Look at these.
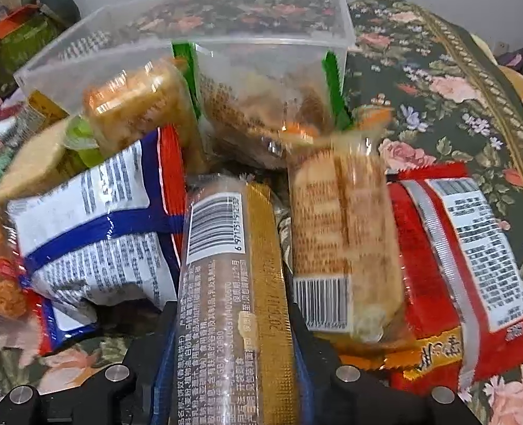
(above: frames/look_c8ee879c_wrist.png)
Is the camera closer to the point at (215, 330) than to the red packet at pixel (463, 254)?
yes
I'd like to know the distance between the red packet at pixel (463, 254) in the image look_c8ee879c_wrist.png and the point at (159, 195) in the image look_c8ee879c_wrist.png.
5.3 inches
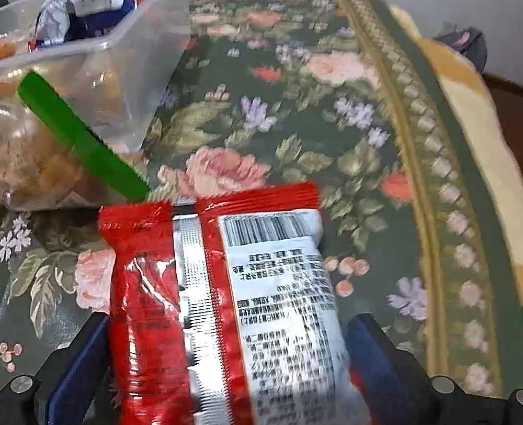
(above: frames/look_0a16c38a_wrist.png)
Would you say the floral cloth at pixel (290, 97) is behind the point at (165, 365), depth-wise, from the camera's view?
yes
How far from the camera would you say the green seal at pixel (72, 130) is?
4.0 inches
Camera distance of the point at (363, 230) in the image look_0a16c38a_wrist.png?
5.5 inches
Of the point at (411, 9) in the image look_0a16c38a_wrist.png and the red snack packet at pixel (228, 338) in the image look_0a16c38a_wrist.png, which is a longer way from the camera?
the point at (411, 9) in the image look_0a16c38a_wrist.png
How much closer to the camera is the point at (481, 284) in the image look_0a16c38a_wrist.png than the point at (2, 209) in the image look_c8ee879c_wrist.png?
1.6 inches
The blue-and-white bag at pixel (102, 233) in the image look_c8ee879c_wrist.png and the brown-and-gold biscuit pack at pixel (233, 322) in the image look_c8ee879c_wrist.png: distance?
2.5 inches
